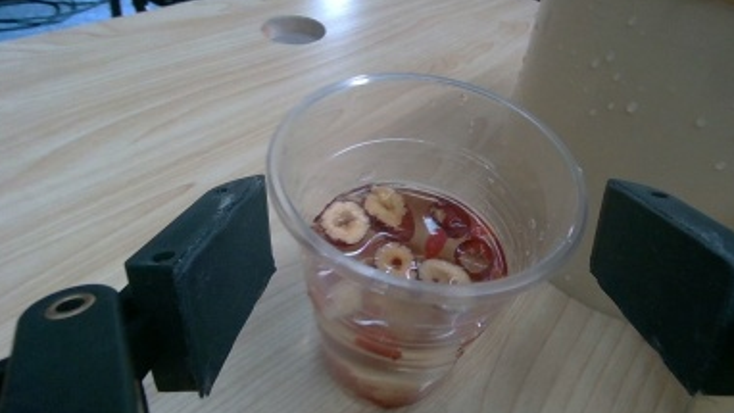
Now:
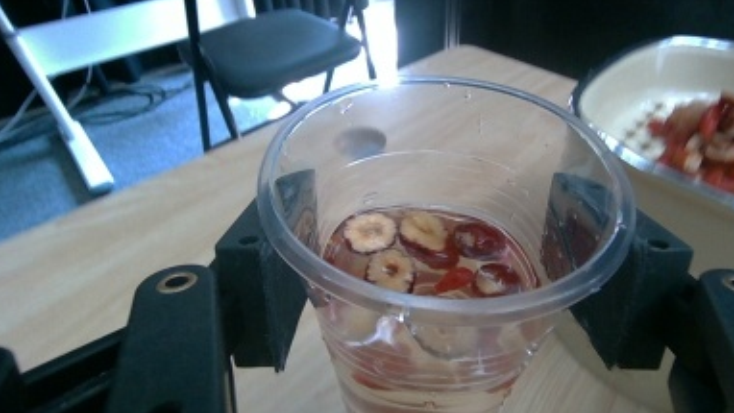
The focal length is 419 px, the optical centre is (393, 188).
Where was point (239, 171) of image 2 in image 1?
[136, 45]
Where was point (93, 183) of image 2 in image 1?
out of view
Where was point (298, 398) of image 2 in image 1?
hidden
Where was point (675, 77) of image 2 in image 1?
out of view
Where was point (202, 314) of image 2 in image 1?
on the gripper
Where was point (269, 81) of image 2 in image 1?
out of view
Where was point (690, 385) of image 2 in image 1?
on the gripper
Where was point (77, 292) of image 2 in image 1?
out of view
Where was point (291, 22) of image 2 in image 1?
out of view
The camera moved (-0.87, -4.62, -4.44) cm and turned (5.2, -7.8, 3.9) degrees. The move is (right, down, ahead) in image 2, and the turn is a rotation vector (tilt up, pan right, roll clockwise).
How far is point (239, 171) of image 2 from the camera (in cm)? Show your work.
In image 1: (136, 45)
Lens distortion: small
With the camera's turn undone = (136, 45) rotated by (-5.2, 7.8, -3.9) degrees = (207, 109)
Shift in y = 109 - 171 = -62 px
Pixels from centre = 109 - 188 = -79 px
Depth = (focal length * move down - pixels from centre * move ahead) / shift = (419 * (-4.62) - (-79) * (-4.44)) / (-62) = (-1935.78 - 350.76) / (-62) = -2286.54 / (-62) = 36.9 cm
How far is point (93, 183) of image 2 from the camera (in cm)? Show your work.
In image 1: out of view, so can't triangulate
Depth by eye ~ 126.1 cm
